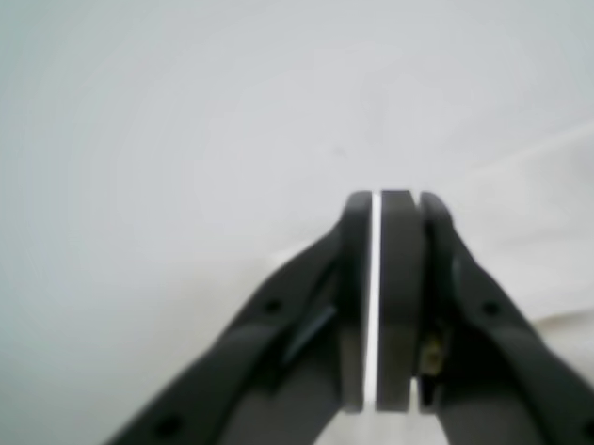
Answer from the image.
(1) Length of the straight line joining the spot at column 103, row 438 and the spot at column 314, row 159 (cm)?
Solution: 16.8cm
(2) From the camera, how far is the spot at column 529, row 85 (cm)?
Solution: 18.1cm
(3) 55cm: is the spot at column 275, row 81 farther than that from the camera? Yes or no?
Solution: No
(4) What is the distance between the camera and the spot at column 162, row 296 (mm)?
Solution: 258mm
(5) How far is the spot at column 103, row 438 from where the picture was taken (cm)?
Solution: 25.7cm
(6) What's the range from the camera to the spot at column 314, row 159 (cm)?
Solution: 22.6cm
